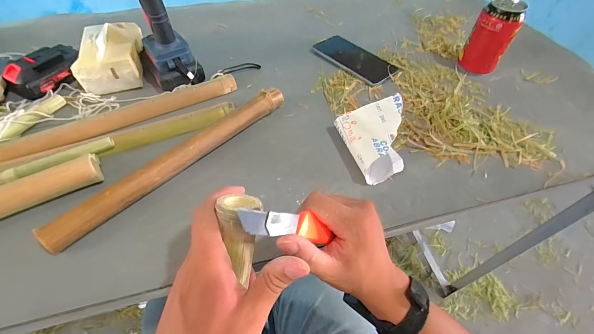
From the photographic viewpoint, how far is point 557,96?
0.510 meters

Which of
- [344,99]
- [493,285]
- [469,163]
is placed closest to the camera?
[469,163]

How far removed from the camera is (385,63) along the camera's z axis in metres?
0.527

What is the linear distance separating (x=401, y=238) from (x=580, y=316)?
0.702 metres

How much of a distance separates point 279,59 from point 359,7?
0.272 m

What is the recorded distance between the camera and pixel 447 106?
45.6 cm

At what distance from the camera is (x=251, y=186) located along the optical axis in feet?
1.229

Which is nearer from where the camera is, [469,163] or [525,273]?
[469,163]

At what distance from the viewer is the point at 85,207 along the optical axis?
1.042 ft

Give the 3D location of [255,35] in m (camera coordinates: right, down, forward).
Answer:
(-0.089, -0.279, 0.610)

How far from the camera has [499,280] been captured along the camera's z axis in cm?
113.1

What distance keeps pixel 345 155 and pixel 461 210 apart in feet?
0.519

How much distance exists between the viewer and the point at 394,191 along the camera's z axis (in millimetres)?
369

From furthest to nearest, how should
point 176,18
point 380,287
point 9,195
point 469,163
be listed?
point 176,18 → point 469,163 → point 9,195 → point 380,287

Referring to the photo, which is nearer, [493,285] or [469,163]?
[469,163]

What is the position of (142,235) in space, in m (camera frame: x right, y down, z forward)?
(-0.176, 0.079, 0.330)

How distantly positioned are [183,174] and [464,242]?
1.258m

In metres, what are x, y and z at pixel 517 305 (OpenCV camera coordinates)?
(0.823, 0.518, 1.077)

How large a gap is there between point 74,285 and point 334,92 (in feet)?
1.410

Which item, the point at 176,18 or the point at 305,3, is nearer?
the point at 176,18

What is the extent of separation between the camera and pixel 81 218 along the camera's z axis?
315 mm

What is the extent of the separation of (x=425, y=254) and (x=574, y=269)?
2.173ft

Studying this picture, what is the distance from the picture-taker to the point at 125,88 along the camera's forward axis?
1.591 feet
